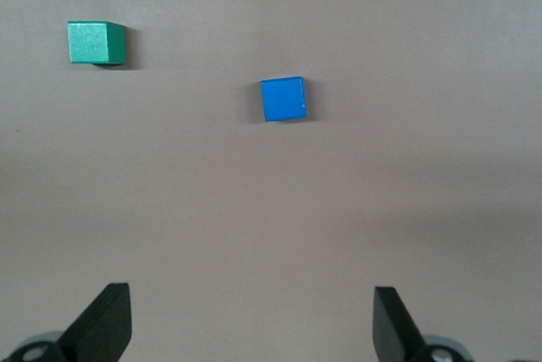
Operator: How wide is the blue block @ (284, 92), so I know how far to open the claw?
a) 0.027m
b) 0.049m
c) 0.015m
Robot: b
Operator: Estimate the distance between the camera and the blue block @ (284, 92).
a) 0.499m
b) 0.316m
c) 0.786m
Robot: a
